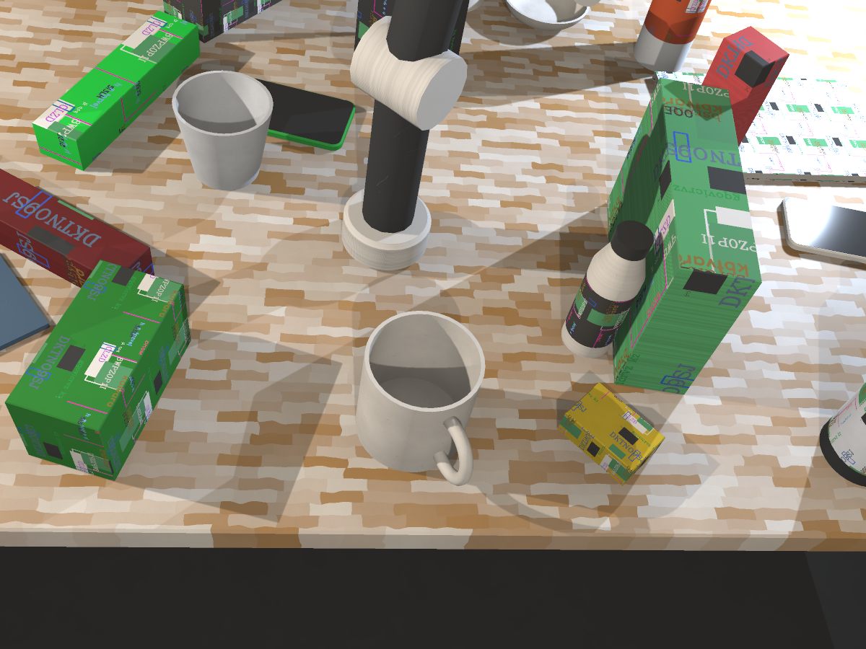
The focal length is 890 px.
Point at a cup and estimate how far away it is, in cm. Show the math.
Location: (224, 114)
Opposite edges: (212, 71), (249, 183)
Size in pixels = √((249 - 212)² + (183 - 71)²) = 118 px
Real size ≈ 10.4 cm
Depth = focal length × real size / size in pixels = 890 × 10.4 / 118 = 78.4 cm
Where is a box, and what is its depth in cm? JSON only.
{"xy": [117, 91], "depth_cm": 82.8}
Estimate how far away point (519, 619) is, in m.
1.567
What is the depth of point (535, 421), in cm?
72.3
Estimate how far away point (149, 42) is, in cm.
87.5
